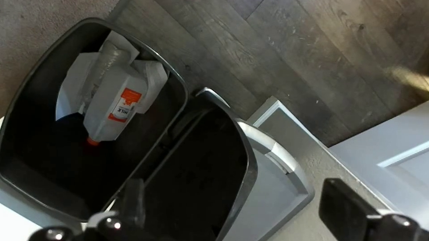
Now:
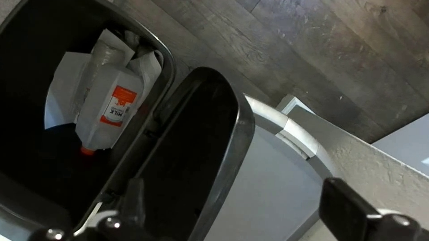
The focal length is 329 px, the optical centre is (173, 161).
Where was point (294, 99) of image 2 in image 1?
[277, 102]
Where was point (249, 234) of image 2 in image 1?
[236, 227]
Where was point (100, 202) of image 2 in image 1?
[115, 198]
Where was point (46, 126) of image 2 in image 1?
[57, 117]
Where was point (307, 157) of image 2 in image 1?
[287, 172]
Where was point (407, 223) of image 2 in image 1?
on the gripper
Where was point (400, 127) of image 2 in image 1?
[364, 129]
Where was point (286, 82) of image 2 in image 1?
[271, 85]
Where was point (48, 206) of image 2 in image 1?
[68, 196]
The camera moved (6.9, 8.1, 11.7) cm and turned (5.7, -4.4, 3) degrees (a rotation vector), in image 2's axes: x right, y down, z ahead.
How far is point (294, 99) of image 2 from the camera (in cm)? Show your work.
In image 1: (277, 102)
Lens distortion: small
With the camera's turn undone = (277, 102) rotated by (-5.7, 4.4, -3) degrees = (301, 128)
Shift in y = 128 - 99 = 29 px
Pixels from centre = 128 - 161 = -33 px
Depth = (focal length * move down - pixels from centre * move ahead) / shift = (329 * 8.1 - (-33) * 11.7) / 29 = (2664.9 - (-386.1)) / 29 = 3051 / 29 = 105.2 cm
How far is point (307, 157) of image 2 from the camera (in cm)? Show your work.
In image 1: (287, 172)
Lens distortion: small
With the camera's turn undone = (287, 172) rotated by (-5.7, 4.4, -3) degrees = (318, 199)
Shift in y = 199 - 157 = 42 px
Pixels from centre = 199 - 161 = 38 px
Depth = (focal length * move down - pixels from centre * move ahead) / shift = (329 * 8.1 - 38 * 11.7) / 42 = (2664.9 - 444.6) / 42 = 2220.3 / 42 = 52.9 cm
